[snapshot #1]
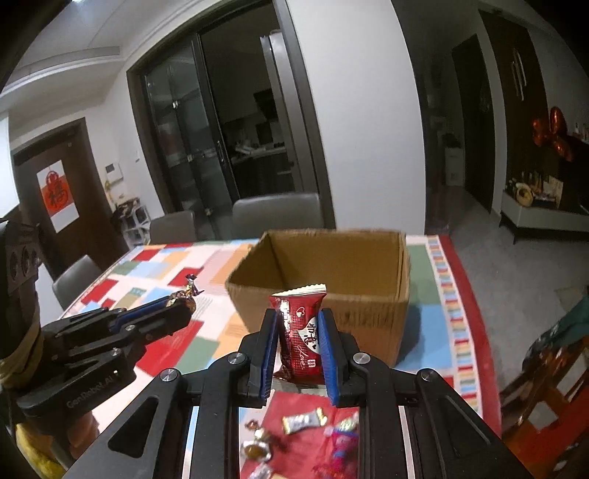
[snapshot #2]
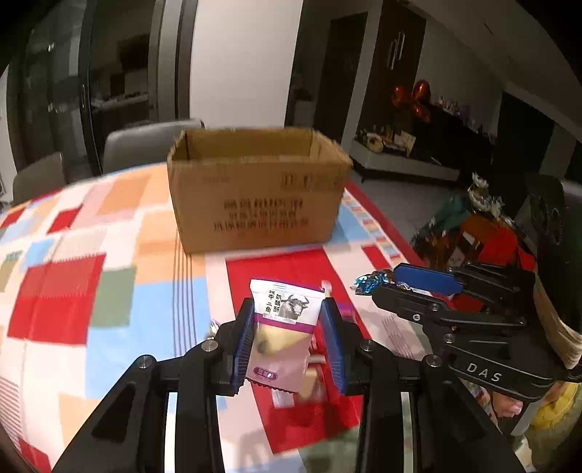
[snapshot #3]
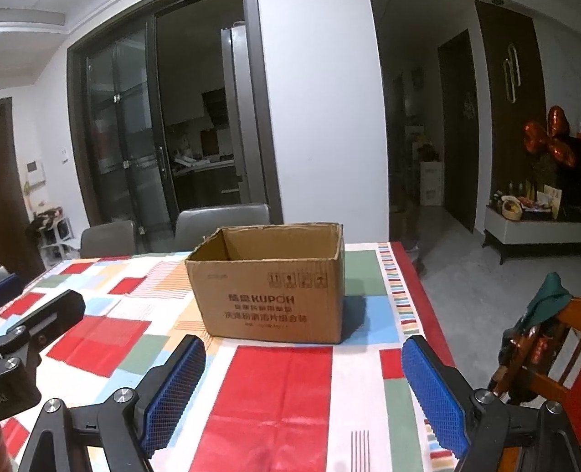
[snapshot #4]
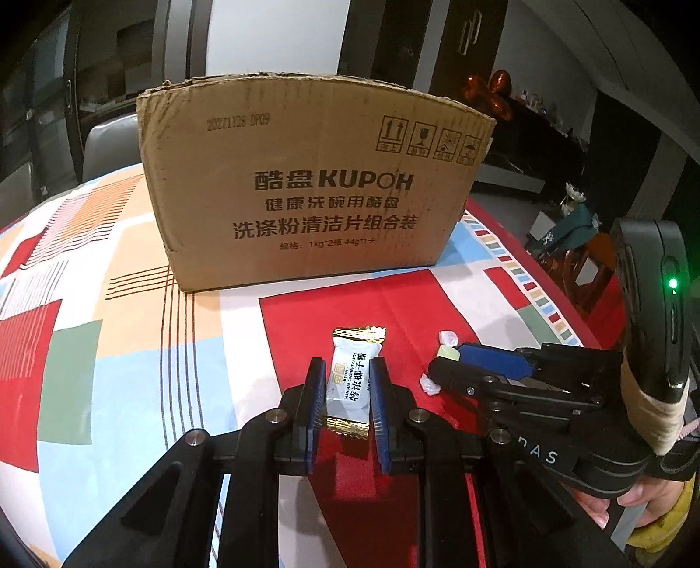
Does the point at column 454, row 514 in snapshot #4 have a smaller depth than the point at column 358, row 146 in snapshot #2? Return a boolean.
true
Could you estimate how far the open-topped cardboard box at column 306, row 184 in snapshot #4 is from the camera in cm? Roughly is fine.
about 15 cm
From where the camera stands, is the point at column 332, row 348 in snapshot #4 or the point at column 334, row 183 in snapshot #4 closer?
the point at column 334, row 183 in snapshot #4
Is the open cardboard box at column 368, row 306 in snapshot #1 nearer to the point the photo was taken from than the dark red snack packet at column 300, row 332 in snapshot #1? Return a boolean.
false
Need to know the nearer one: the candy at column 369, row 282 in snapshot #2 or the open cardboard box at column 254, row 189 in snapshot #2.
the candy
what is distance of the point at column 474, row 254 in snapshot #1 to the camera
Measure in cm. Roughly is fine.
about 144 cm
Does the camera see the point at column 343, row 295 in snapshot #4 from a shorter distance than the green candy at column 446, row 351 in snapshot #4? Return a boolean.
false
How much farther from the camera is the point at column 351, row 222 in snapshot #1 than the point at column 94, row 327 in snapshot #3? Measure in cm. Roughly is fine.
93 cm
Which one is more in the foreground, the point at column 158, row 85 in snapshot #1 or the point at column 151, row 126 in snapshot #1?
the point at column 158, row 85 in snapshot #1
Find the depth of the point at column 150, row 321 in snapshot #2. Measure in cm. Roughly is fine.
about 23 cm
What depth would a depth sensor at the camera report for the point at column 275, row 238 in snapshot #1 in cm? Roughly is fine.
about 40 cm
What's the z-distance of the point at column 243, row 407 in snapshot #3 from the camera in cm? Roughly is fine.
about 32 cm
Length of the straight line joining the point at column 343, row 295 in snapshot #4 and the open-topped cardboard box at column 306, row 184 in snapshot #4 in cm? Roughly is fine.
about 9 cm
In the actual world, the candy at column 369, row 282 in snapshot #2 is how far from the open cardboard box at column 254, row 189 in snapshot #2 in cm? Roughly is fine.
about 17 cm
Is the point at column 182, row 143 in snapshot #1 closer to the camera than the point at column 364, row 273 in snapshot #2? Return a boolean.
false
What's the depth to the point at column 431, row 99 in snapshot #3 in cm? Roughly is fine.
about 303 cm
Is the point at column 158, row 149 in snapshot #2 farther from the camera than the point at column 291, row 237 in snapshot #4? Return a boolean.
true
